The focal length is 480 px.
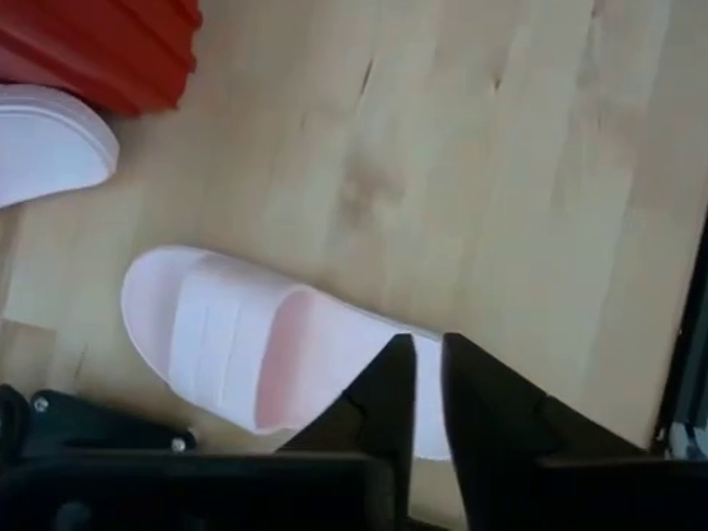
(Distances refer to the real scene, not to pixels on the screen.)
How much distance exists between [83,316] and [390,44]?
0.292 meters

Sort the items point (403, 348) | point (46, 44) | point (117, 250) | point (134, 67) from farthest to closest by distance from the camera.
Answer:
point (117, 250)
point (134, 67)
point (46, 44)
point (403, 348)

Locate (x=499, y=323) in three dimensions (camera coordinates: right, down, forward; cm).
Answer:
(9.5, 3.8, 30.9)

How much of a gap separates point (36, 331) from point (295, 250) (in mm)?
206

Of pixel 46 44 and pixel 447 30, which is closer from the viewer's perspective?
pixel 46 44

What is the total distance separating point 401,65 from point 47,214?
10.99 inches

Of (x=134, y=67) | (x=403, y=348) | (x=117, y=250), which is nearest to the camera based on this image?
(x=403, y=348)

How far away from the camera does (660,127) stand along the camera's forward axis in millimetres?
297

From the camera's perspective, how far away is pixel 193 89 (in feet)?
1.127

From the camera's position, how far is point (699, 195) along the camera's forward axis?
29.2 centimetres

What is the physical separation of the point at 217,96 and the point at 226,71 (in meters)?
0.019

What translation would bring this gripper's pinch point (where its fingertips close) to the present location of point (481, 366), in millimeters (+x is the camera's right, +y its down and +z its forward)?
(9, -3, -27)

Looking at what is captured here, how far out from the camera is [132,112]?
1.108ft

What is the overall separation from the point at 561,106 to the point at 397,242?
138mm

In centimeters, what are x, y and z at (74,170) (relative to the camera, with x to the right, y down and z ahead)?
(-19.0, -6.5, 32.9)

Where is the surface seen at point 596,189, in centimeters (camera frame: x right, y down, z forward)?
(15.6, -4.9, 30.2)

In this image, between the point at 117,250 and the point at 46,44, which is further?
the point at 117,250

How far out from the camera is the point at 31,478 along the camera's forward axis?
0.117 ft

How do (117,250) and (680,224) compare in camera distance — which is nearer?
(680,224)

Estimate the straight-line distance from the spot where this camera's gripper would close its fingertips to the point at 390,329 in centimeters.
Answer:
20.7

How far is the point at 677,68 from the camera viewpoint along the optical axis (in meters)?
0.296

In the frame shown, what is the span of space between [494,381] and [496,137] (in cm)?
26.7

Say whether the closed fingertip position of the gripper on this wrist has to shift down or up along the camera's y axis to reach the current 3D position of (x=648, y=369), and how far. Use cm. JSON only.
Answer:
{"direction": "down", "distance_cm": 4.6}

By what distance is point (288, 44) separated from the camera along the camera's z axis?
13.16 inches

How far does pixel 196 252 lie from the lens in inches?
12.61

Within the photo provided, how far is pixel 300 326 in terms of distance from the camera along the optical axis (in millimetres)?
327

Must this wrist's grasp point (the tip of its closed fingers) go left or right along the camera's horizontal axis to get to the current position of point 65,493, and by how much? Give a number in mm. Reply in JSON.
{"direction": "left", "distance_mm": 35}
